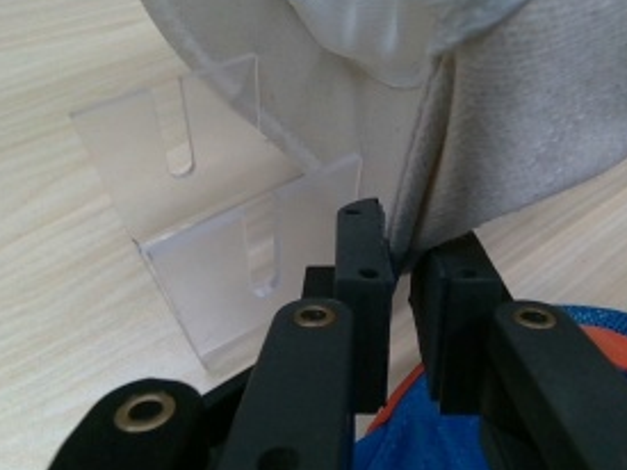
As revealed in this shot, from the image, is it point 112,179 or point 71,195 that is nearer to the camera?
point 112,179

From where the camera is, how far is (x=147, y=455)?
0.178ft

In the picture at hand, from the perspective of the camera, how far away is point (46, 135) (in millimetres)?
259

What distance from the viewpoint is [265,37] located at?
166 mm

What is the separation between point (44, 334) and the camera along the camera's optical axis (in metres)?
0.19

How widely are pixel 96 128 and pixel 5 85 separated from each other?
0.518 feet

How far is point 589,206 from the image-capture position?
0.22 meters

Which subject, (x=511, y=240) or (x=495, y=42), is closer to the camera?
(x=495, y=42)

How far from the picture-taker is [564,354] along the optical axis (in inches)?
2.54

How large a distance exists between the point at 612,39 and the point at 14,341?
204 mm

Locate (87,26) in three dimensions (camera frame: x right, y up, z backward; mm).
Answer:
(-138, 128, -322)

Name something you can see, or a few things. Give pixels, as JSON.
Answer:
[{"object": "clear acrylic stand", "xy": [213, 256]}]

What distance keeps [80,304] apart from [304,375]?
0.16 meters

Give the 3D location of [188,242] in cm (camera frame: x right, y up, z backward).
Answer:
(-3.2, -0.2, -13.2)

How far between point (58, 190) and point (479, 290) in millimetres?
211

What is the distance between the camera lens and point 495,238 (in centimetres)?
21.0

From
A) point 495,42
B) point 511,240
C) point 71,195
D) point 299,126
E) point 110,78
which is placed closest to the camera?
point 495,42

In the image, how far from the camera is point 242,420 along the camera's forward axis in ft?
0.19
